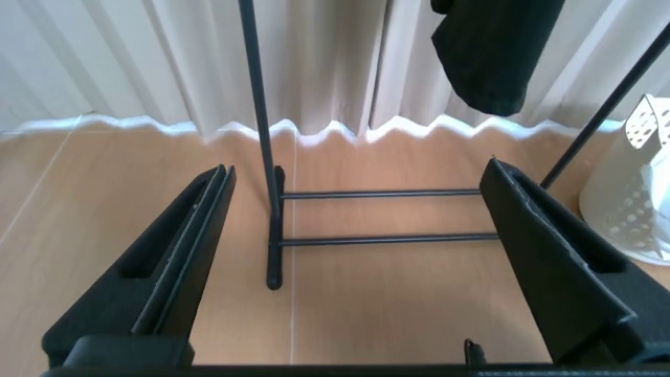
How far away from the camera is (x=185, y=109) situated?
1197mm

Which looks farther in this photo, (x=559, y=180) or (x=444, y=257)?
(x=559, y=180)

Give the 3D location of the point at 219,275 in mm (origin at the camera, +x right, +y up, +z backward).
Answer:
(-311, -233, -928)

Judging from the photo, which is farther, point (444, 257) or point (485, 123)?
point (485, 123)

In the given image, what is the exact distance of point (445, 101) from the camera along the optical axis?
1165 millimetres

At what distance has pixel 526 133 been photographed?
1288 mm

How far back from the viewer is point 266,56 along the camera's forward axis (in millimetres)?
1033

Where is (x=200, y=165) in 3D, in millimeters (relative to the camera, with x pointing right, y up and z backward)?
(-465, 86, -1189)

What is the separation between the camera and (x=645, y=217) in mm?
827

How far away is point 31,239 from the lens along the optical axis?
0.98 metres

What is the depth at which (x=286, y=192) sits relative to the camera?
3.673ft

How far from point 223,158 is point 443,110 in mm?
797

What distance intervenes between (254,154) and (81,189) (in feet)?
1.88

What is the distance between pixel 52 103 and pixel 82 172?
292mm

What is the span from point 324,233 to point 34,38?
1.07 meters

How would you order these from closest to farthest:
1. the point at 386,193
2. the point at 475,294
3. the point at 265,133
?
1. the point at 265,133
2. the point at 475,294
3. the point at 386,193

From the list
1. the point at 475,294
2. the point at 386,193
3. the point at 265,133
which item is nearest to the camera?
the point at 265,133

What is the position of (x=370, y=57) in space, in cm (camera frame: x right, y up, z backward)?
(11.1, 40.3, -102.5)

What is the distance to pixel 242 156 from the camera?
1.23m

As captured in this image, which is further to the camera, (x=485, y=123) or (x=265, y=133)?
(x=485, y=123)

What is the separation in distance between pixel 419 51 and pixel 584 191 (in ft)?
2.26

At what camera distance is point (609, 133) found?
1316 mm

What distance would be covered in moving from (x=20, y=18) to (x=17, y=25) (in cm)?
2.6
